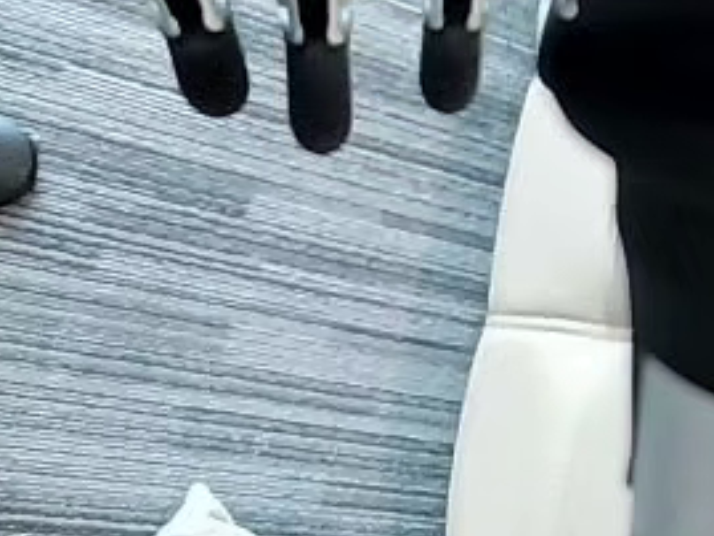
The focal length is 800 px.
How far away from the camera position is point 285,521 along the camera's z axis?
2.017ft

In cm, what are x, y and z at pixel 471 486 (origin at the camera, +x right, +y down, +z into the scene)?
(8.0, 15.3, 55.5)

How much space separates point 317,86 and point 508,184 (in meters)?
0.450

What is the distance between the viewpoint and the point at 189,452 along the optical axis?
593 millimetres

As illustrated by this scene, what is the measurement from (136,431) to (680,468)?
550 mm

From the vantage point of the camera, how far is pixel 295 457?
2.031 feet

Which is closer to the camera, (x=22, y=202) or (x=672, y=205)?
(x=672, y=205)

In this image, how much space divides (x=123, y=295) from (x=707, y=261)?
55.4cm

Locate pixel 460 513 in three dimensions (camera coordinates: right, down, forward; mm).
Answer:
(74, 175, 568)

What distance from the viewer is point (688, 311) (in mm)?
69

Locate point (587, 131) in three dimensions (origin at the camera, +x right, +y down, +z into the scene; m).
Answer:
(0.021, -0.013, 0.072)

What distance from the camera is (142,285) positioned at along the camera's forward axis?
587mm

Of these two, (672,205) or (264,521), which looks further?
(264,521)

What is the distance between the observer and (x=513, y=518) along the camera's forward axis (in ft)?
1.605

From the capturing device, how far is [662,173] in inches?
2.57

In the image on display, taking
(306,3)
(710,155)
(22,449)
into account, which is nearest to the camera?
(710,155)

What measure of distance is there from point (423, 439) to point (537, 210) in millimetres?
219

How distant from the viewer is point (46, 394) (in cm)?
56.4

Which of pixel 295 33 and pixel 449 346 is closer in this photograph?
pixel 295 33

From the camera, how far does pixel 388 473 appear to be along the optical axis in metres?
0.644

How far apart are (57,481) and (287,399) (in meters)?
0.169

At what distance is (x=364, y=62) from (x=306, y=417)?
287 millimetres

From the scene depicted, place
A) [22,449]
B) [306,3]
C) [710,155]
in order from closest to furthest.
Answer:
[710,155], [306,3], [22,449]
